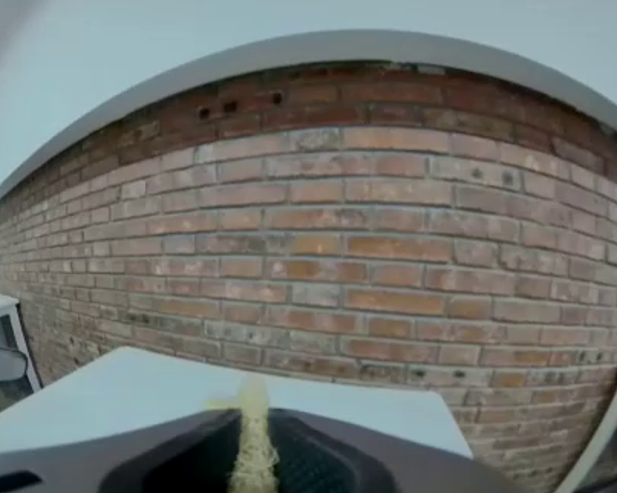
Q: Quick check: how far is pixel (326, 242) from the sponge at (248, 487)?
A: 0.473 m.
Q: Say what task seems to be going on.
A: Possibly wiping a white surface
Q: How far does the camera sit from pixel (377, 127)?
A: 0.505 m.
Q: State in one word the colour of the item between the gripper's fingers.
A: Yellow
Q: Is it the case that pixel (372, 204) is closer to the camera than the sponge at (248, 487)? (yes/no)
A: No.
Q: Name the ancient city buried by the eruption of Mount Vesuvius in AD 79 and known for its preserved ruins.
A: Pompeii
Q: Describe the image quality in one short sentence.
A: The image is somewhat soft and blurry, with wide-angle distortion.
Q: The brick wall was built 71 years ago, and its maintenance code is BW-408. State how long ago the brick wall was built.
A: 71 years ago
